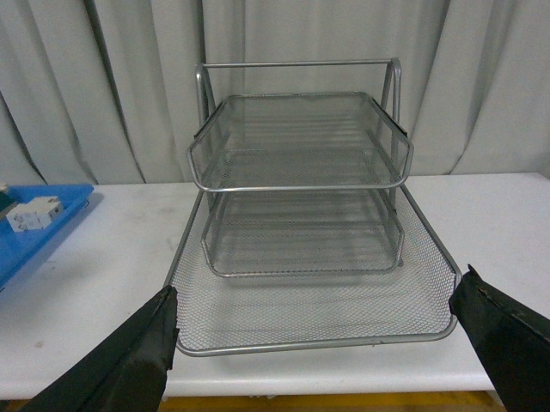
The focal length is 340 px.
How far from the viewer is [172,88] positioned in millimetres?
622

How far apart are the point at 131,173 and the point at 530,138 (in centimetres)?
81.7

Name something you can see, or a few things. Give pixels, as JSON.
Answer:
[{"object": "rack", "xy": [301, 222]}]

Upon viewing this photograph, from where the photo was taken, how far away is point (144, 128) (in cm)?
67.6

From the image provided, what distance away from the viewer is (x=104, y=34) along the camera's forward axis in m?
0.577

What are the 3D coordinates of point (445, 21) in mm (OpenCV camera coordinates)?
(286, -317, 570)

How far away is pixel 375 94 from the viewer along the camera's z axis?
64.4cm

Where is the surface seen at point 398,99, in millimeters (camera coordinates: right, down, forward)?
(195, -176, 540)

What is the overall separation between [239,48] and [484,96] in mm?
455

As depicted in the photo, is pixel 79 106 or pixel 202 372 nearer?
pixel 202 372

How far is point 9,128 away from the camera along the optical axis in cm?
67.2

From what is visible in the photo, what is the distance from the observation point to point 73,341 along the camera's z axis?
41.4 cm

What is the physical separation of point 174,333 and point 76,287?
18.97 inches

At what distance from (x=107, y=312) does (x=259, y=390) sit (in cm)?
23.5

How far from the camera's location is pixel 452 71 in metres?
0.614

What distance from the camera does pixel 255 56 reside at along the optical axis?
0.607m

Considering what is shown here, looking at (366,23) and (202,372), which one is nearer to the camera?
(202,372)
